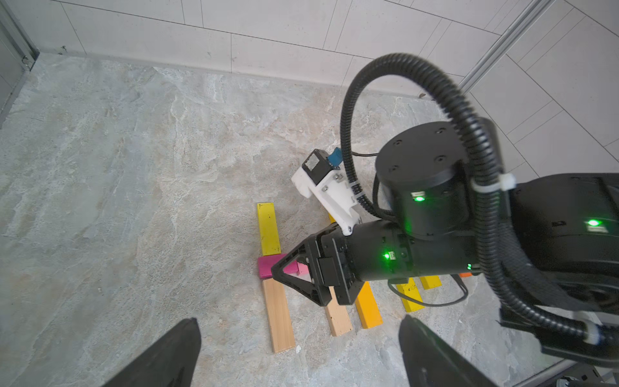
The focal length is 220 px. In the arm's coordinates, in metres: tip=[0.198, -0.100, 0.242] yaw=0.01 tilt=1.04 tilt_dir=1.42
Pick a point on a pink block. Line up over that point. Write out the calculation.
Pink block: at (265, 263)
Where the gripper would land: (254, 339)
Offset right in the picture ≈ 0.006 m
Offset up in the picture ≈ 0.091 m
Picture right, in the arm's axes = (cos(yaw), sin(yaw)) = (cos(0.01), sin(0.01)) = (1.000, 0.010)
Picture up, in the arm's axes = (-sin(yaw), cos(yaw)) = (-0.010, 1.000)
Move = offset right × picture right + offset up × picture up = 0.006 × (1.000, 0.010) + 0.091 × (-0.010, 1.000) = (0.005, 0.091) m
Goal = tip + move = (0.198, -0.100) + (0.005, 0.091) = (0.203, -0.009) m
Distance to move = √(0.005² + 0.091²) = 0.091 m
Lined up already (within 0.02 m)? 0.091 ≥ 0.02, so no
